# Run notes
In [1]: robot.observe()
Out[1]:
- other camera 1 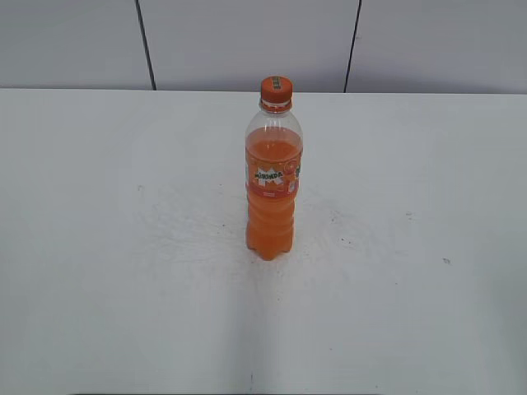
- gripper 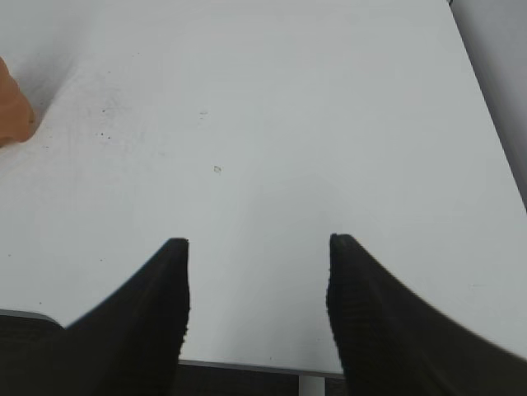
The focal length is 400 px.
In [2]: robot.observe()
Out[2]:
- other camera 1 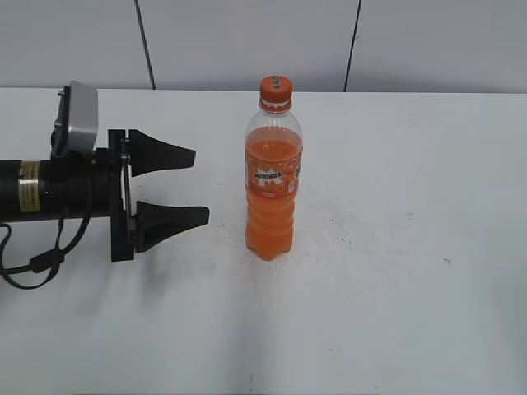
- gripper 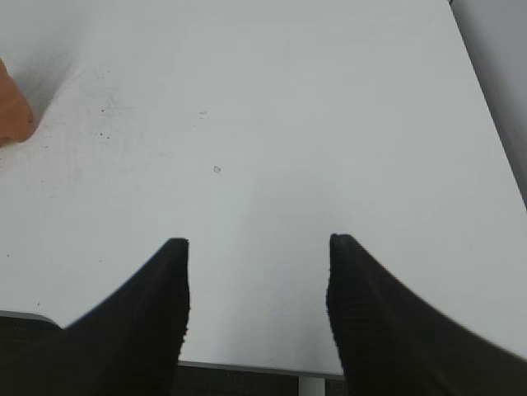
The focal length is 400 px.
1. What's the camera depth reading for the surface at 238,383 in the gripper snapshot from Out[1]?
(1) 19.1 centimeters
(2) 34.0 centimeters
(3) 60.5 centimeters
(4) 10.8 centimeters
(2) 34.0 centimeters
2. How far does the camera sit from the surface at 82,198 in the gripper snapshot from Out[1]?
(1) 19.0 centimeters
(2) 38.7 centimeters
(2) 38.7 centimeters
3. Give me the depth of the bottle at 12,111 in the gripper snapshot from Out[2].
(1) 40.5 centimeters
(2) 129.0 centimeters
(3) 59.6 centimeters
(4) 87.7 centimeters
(1) 40.5 centimeters
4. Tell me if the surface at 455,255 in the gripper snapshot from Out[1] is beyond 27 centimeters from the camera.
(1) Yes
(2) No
(1) Yes
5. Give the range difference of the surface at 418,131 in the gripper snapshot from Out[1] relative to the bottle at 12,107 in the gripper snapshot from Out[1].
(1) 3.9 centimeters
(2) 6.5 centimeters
(2) 6.5 centimeters
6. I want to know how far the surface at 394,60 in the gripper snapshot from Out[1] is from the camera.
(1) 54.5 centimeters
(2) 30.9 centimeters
(1) 54.5 centimeters
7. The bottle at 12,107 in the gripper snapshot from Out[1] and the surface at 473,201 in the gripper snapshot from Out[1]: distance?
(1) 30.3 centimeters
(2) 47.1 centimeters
(2) 47.1 centimeters
